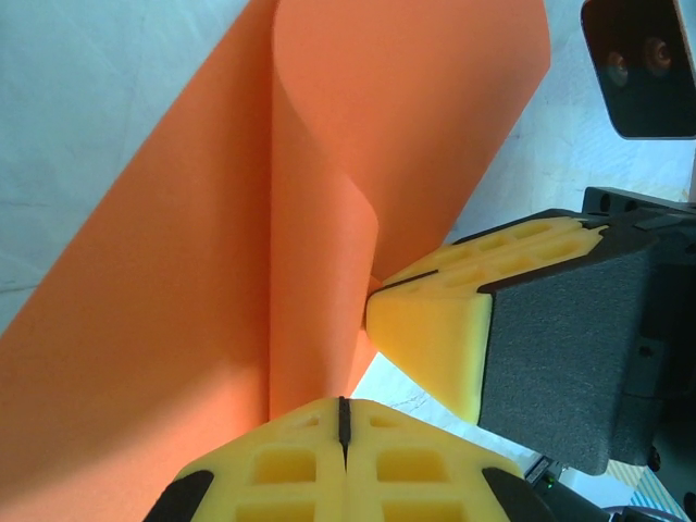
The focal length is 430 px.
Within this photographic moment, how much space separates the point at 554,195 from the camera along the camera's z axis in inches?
8.33

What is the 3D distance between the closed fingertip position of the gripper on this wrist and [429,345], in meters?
0.030

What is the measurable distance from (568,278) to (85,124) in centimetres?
9.6

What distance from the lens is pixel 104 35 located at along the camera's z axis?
62 mm

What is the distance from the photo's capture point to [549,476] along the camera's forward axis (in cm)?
41.4

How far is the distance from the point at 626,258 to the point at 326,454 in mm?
73

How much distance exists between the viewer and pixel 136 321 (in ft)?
0.262

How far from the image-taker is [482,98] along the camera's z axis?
13.7cm

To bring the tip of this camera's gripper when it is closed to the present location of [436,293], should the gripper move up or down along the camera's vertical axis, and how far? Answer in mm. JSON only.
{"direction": "up", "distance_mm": 27}

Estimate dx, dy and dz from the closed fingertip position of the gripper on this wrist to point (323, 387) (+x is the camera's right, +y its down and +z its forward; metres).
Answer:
(-0.005, -0.005, 0.010)

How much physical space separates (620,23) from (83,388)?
14.9 cm

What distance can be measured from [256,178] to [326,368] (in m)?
0.046

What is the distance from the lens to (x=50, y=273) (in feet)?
0.220

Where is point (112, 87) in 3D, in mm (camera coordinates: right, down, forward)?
(-35, -27, 65)

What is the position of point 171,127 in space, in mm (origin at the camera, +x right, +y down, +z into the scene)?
(-29, -23, 73)

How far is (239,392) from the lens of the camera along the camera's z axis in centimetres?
10.4

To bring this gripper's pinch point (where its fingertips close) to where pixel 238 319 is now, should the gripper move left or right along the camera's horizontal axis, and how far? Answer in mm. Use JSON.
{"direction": "left", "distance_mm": 24}

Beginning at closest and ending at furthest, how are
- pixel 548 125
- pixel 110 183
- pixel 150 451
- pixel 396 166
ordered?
pixel 110 183
pixel 150 451
pixel 396 166
pixel 548 125

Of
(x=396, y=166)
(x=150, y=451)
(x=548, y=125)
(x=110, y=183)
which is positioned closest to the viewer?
(x=110, y=183)

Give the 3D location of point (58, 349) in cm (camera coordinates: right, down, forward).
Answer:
(-4.8, 1.5, 7.2)

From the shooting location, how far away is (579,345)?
0.096m

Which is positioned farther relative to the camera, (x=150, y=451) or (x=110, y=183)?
(x=150, y=451)

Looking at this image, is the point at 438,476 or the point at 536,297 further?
the point at 536,297

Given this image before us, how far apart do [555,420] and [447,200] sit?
73mm

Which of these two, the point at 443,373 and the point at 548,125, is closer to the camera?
the point at 443,373

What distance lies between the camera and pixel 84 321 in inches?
2.88

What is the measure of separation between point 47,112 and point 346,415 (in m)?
0.069
